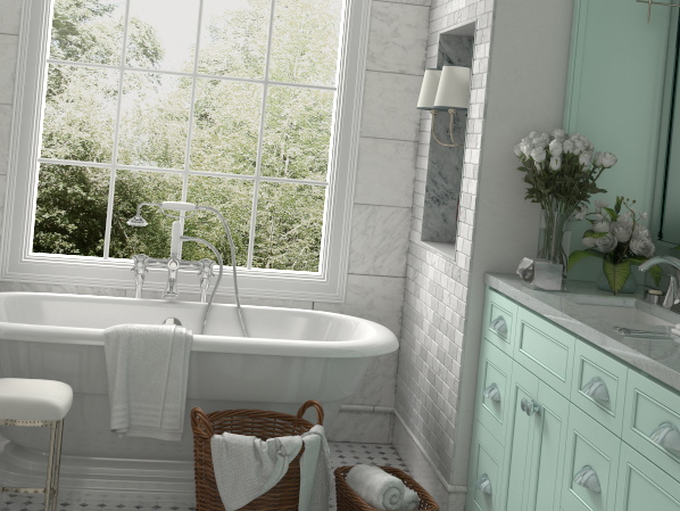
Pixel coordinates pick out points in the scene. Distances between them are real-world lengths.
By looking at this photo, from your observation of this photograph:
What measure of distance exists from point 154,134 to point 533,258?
687cm

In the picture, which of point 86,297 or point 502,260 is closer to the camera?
point 502,260

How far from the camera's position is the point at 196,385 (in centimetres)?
447

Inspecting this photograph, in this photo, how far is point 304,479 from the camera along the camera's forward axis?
397 centimetres

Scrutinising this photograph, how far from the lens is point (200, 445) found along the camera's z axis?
403cm

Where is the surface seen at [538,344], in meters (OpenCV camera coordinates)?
(0.73, 0.32, 3.74)

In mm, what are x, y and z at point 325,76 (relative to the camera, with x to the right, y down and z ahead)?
(-150, -1872, 10458)

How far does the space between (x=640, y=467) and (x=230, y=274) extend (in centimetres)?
299

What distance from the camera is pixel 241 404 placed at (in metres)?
4.55

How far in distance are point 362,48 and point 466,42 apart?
1.91 ft

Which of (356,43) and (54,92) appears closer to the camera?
(356,43)

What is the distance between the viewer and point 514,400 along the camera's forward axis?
12.9ft

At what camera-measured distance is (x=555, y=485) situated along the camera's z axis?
349 centimetres

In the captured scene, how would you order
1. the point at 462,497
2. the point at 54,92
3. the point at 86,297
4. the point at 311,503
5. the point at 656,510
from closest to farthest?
the point at 656,510 < the point at 311,503 < the point at 462,497 < the point at 86,297 < the point at 54,92

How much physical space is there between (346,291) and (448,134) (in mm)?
1035

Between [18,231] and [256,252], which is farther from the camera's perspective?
[256,252]

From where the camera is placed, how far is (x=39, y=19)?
5.14 m

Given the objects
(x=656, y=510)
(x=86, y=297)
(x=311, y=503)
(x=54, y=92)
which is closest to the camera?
(x=656, y=510)

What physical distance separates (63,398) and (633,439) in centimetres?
215

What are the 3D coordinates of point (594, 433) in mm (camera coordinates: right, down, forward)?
(788, 545, 3195)

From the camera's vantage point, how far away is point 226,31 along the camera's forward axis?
10255 mm

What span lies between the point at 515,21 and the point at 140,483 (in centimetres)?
260

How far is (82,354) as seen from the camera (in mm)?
4361
